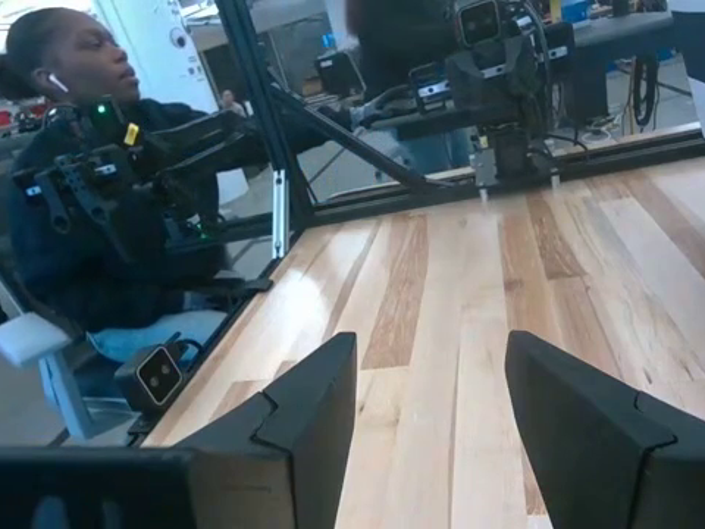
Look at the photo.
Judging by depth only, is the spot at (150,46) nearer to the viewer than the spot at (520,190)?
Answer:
no
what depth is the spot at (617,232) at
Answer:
~523 millimeters
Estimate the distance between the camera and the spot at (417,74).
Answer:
~569 millimeters
